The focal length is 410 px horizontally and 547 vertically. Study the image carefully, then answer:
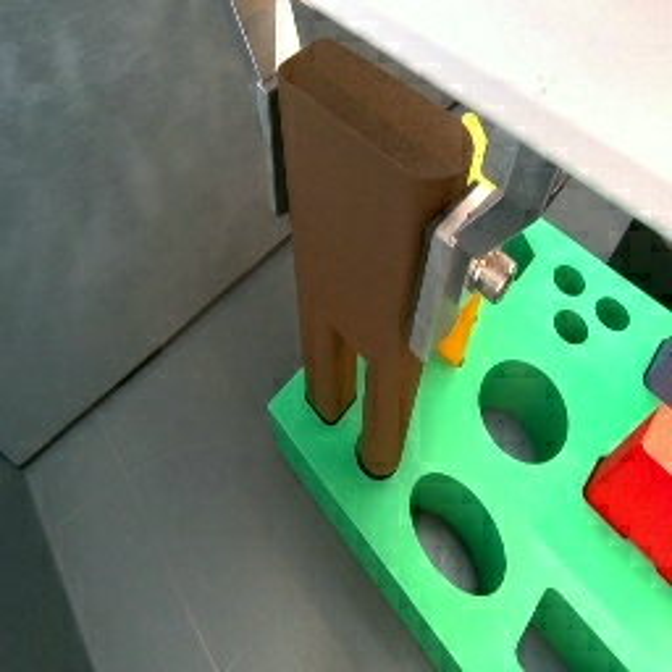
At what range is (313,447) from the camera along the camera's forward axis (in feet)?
0.79

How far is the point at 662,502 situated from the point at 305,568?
18.9cm

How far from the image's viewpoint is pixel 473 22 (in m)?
0.07

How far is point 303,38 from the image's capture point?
36.9 cm

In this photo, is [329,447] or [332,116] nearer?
[332,116]

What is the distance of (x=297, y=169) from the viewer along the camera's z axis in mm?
148

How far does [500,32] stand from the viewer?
0.07 metres

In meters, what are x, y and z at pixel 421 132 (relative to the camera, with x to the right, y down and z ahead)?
(0.027, -0.045, 0.118)

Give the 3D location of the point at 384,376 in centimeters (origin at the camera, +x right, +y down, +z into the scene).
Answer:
(2.4, 1.2, 17.4)

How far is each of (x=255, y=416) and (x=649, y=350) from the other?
26.6cm

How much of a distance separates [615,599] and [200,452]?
0.25 m

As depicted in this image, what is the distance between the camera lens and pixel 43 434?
11.54 inches

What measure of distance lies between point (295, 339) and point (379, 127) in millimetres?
223

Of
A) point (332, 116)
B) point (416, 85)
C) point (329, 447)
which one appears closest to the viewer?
point (332, 116)

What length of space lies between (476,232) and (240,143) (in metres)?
0.29

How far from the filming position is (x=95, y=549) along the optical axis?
26.7 cm

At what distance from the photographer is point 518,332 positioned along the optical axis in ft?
0.89

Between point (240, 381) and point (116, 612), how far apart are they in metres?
0.14

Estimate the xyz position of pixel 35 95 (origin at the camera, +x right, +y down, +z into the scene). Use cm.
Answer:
(-20.1, -12.5, 27.9)

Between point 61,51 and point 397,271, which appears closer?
point 397,271

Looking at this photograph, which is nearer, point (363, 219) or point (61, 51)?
point (363, 219)

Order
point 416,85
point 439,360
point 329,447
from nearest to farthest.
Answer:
point 329,447, point 439,360, point 416,85

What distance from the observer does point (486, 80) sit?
0.228 feet
